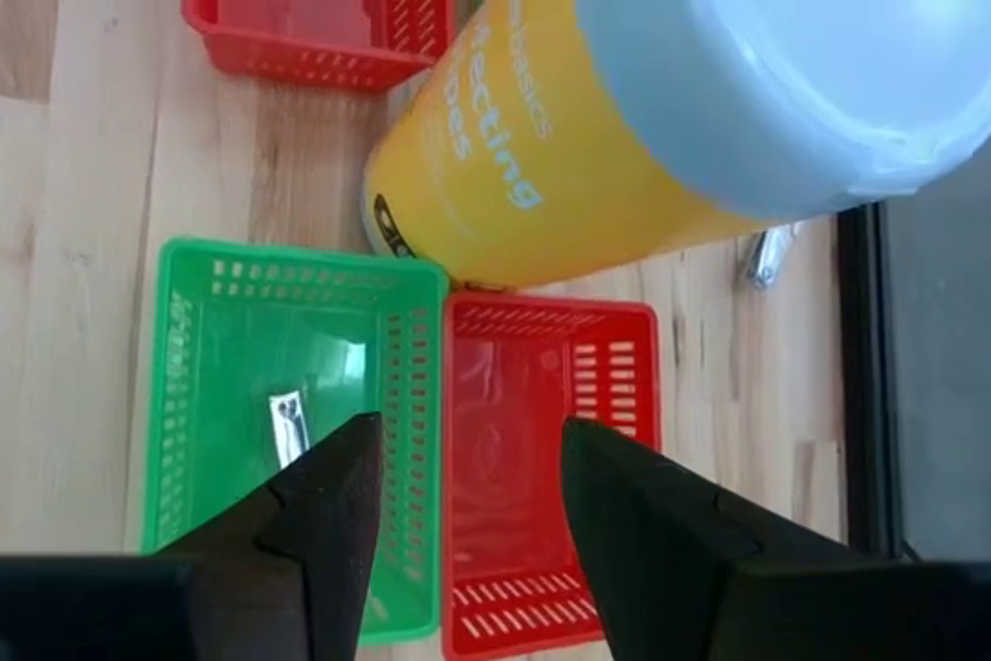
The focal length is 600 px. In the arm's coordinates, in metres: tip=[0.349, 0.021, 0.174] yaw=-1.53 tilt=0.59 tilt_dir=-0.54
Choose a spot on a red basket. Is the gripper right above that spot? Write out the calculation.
Red basket: pixel (551, 357)
Spot straight below the gripper: (305, 415)
Offset right in the picture ≈ 0.137 m
Offset up in the picture ≈ 0.031 m
Picture right, in the arm's axes = (cos(yaw), sin(yaw)) = (cos(-1.53), sin(-1.53)) = (0.041, -0.999)
Picture up, in the arm's axes = (-sin(yaw), cos(yaw)) = (0.999, 0.041)
Move = offset right * picture right + offset up * picture up = 0.137 * (0.041, -0.999) + 0.031 * (0.999, 0.041) = (0.037, -0.136) m
Target = tip + move = (0.349, 0.021) + (0.037, -0.136) = (0.386, -0.115) m
Distance to move = sqrt(0.037^2 + (-0.136)^2) = 0.141 m
Lined up (within 0.02 m)? 0.141 >= 0.02, so no
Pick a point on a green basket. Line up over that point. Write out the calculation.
Green basket: pixel (287, 320)
Spot straight below the gripper: (305, 415)
Offset right in the picture ≈ -0.008 m
Offset up in the picture ≈ 0.044 m
Picture right, in the arm's axes = (cos(yaw), sin(yaw)) = (cos(-1.53), sin(-1.53)) = (0.041, -0.999)
Picture up, in the arm's axes = (-sin(yaw), cos(yaw)) = (0.999, 0.041)
Move = offset right * picture right + offset up * picture up = -0.008 * (0.041, -0.999) + 0.044 * (0.999, 0.041) = (0.044, 0.010) m
Target = tip + move = (0.349, 0.021) + (0.044, 0.010) = (0.393, 0.031) m
Distance to move = sqrt(0.044^2 + 0.010^2) = 0.045 m
Already lined up (within 0.02 m)? 0.045 >= 0.02, so no
